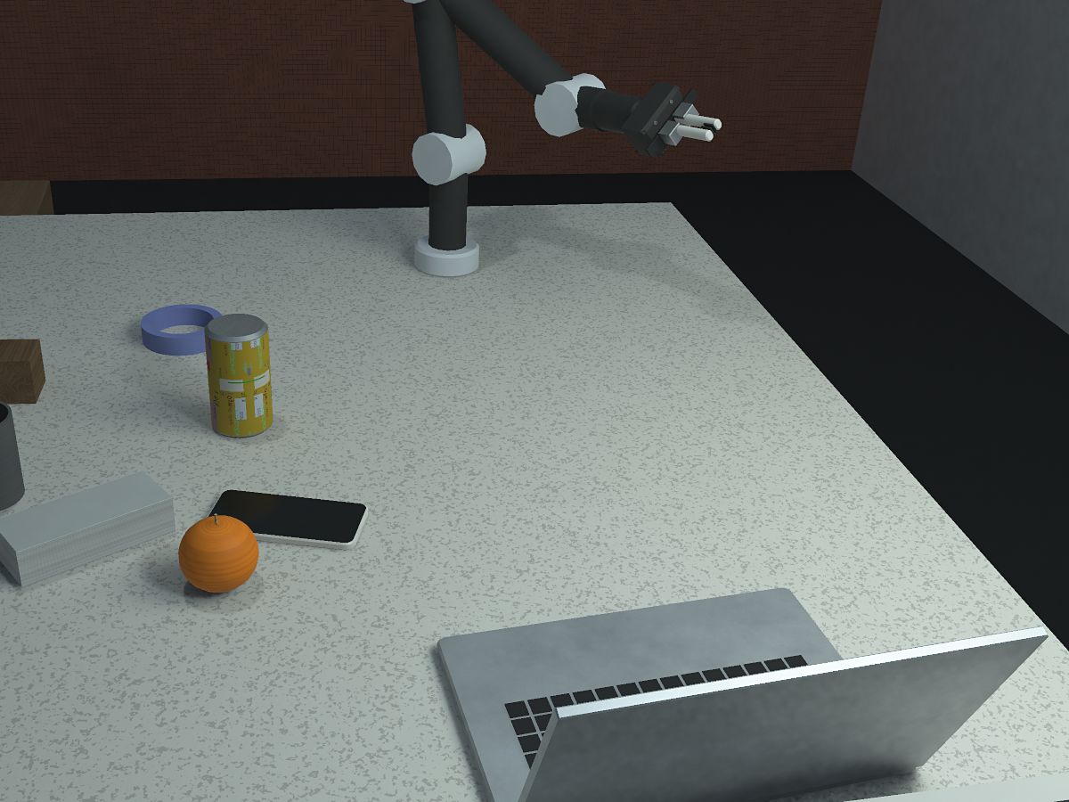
The can at (239, 375) lies at roughly 1.30 m from the camera.
Along the camera's viewing axis, the laptop at (713, 720) is 0.77 m out.
When the phone at (295, 519) and the point at (991, 387) are compared by camera distance, the farther is the point at (991, 387).
